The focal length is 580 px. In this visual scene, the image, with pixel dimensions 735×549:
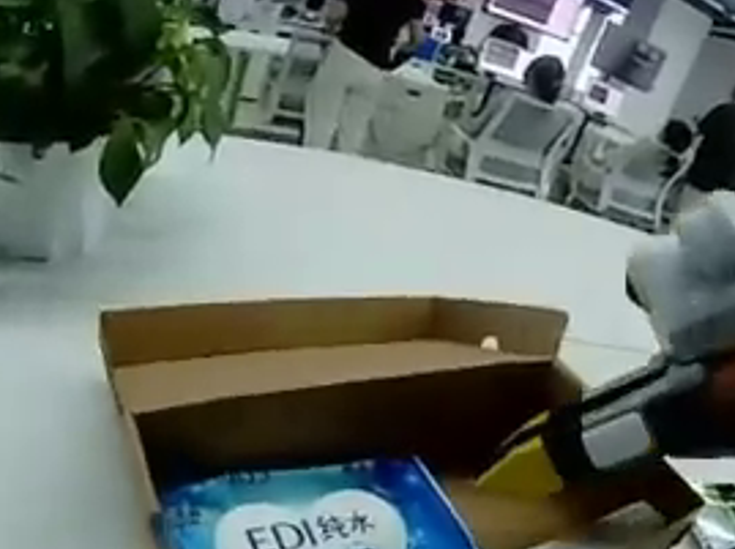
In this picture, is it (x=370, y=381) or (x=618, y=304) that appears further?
(x=618, y=304)

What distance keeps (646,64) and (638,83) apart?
148mm

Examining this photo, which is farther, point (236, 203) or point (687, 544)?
point (236, 203)

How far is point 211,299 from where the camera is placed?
1.767ft

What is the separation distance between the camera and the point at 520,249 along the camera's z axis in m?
0.87

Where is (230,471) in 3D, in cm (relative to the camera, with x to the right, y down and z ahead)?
(-7.9, 10.2, 29.7)

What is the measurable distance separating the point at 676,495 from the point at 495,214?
2.500 feet

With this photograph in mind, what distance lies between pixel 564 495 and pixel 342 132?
266.6cm

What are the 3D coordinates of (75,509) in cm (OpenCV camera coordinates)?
(-18.5, 12.4, 29.6)

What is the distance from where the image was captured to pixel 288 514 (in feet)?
0.94

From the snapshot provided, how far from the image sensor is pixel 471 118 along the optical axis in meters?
3.01

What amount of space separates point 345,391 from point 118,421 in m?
0.18

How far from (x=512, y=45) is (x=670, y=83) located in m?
2.93

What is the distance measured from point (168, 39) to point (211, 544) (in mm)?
485

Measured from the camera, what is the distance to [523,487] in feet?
0.93

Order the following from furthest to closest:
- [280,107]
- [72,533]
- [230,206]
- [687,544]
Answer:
[280,107], [230,206], [687,544], [72,533]

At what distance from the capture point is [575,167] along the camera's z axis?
343.5 centimetres

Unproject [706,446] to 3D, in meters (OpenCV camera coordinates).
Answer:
(0.160, 0.079, 0.230)

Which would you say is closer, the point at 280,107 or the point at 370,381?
the point at 370,381

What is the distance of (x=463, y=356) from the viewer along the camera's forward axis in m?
0.41

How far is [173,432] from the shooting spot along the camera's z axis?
271 mm

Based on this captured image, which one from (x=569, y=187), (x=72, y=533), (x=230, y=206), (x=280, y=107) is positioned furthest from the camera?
(x=569, y=187)

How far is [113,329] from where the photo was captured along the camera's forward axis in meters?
0.39
